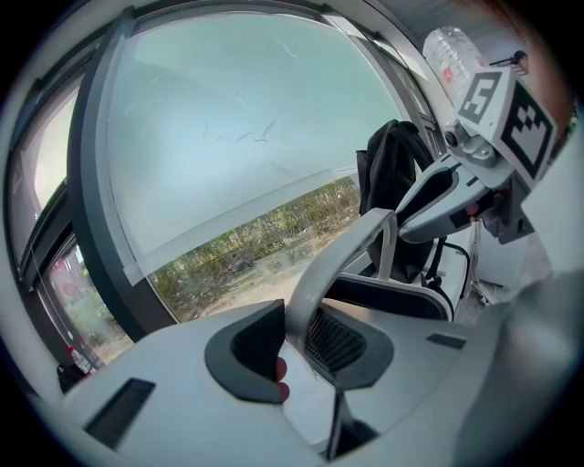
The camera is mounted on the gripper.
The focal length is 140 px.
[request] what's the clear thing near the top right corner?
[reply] it's a clear plastic bottle.
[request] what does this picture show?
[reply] a wide-angle view from a gripper with its jaws around a pale curved bar, in a room with big windows.
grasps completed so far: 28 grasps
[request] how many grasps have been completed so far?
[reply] 28 grasps
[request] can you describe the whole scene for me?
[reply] a gripper with dark-padded jaws is around a pale curved bar in front of a large window, with a partly covered pane and greenery outside. a black bag sits to the right, near a second gripper-like device carrying black and white square markers. a clear plastic bottle is up in the top right.
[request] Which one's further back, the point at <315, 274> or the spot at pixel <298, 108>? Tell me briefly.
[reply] Looks like the spot at pixel <298, 108>.
